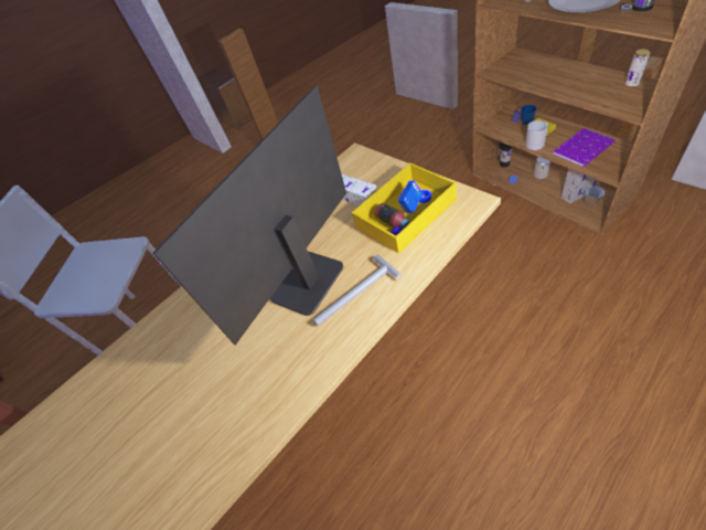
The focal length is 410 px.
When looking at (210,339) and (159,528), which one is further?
(210,339)

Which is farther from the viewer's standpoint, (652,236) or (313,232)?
(652,236)

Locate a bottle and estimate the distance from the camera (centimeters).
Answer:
[391,215], 135.4 centimeters

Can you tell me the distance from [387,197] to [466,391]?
873 millimetres

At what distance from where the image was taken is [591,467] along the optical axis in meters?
1.456

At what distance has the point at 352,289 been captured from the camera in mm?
1239

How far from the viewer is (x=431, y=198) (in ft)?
4.742

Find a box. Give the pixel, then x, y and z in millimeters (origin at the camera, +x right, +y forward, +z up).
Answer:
(410,197), at (194, 1381, 227)

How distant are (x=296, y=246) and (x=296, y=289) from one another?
0.192m

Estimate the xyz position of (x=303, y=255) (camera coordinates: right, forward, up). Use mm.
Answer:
(-144, 1207, 27)

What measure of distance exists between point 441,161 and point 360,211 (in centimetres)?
144.8

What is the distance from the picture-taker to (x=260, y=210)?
3.385 feet

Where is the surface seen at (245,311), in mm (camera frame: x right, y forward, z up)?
(-283, 1085, -123)

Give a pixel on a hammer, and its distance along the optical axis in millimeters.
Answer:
[360, 288], 1237 millimeters

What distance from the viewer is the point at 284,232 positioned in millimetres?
1094

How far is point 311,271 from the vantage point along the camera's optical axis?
126.7cm

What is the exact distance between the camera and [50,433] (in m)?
1.168

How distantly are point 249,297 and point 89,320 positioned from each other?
1830mm

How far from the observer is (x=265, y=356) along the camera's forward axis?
118.4cm

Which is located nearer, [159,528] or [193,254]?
[193,254]

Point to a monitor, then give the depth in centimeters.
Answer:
(264, 226), 106.0 centimeters
